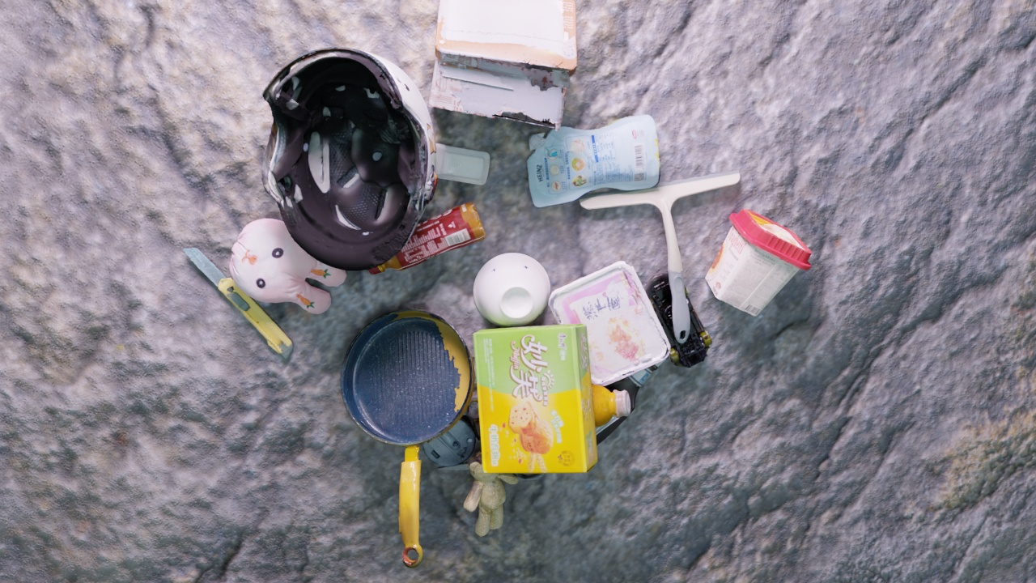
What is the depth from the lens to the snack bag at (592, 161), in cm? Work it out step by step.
Edges: (527, 171), (658, 148)
Actual size across the line of sight ≈ 19.2 cm
Size in the image = √((658 - 527)² + (171 - 148)²) = 133 px
Focal length ≈ 740 px
Distance = focal length × actual size / size in the image = 740 × 19.2 / 133 = 106.8 cm
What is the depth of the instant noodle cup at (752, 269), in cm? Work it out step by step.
Edges: (729, 229), (809, 268)
Actual size across the line of sight ≈ 13.2 cm
Size in the image = √((809 - 729)² + (268 - 229)²) = 89 px
Distance = focal length × actual size / size in the image = 740 × 13.2 / 89 = 109.8 cm
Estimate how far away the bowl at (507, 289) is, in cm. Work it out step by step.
Edges: (473, 289), (550, 289)
Actual size across the line of sight ≈ 11.6 cm
Size in the image = 550 - 473 = 77 px
Distance = focal length × actual size / size in the image = 740 × 11.6 / 77 = 111.5 cm
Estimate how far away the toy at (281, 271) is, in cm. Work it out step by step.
Edges: (238, 236), (329, 308)
Actual size across the line of sight ≈ 16.6 cm
Size in the image = √((329 - 238)² + (308 - 236)²) = 116 px
Distance = focal length × actual size / size in the image = 740 × 16.6 / 116 = 105.9 cm
